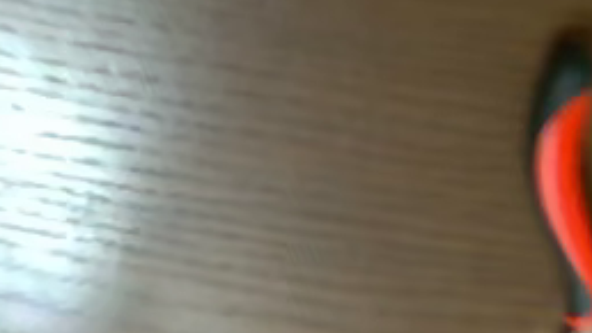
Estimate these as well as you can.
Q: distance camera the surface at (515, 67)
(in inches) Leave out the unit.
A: 7.2
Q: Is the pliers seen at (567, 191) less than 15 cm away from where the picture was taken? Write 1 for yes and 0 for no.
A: 0
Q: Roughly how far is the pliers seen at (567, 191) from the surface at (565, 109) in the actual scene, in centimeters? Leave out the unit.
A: 2.3
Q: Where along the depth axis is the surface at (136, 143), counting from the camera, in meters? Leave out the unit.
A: 0.192
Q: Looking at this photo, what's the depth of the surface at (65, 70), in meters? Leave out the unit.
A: 0.182
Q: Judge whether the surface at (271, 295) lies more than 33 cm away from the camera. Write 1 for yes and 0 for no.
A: 0
